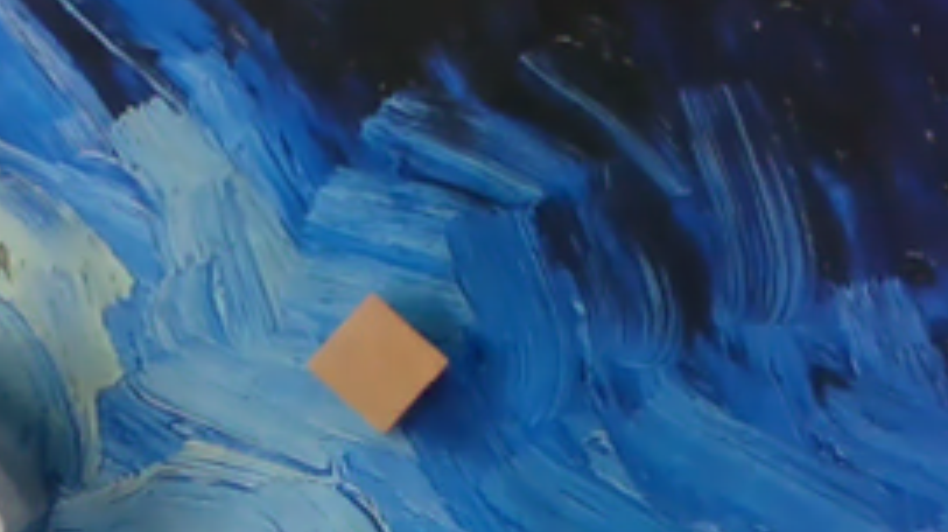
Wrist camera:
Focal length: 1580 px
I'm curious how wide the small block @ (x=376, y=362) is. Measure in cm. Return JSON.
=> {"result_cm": 2.9}
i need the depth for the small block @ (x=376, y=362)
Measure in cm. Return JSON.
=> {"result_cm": 45.2}
